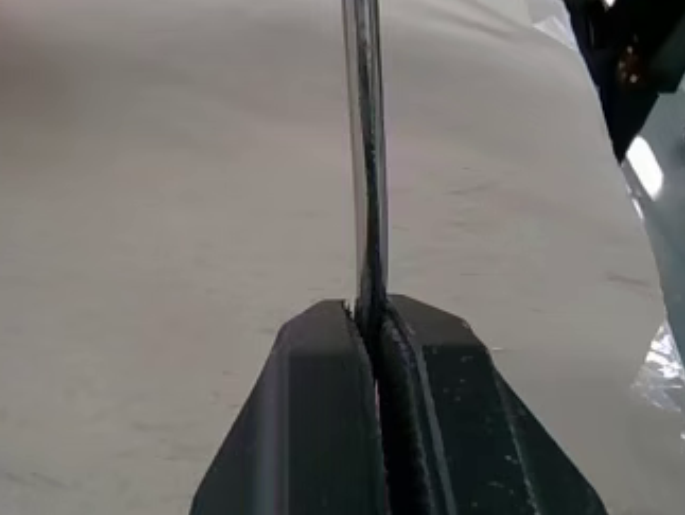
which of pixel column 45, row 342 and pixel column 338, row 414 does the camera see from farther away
pixel column 45, row 342
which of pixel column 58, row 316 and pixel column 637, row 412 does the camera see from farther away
pixel column 637, row 412
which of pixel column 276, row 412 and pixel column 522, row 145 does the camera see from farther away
pixel column 522, row 145
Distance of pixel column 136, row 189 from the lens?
23.2 cm
